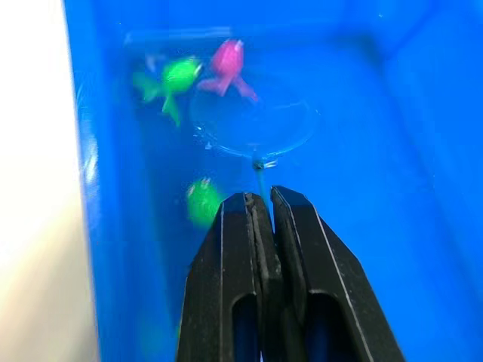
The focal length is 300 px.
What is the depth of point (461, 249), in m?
0.176
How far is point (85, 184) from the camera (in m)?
0.093
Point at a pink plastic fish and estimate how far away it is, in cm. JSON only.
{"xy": [227, 62], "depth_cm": 17.2}
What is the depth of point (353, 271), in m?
0.061
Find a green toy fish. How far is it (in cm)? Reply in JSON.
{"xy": [205, 200], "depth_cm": 15.6}
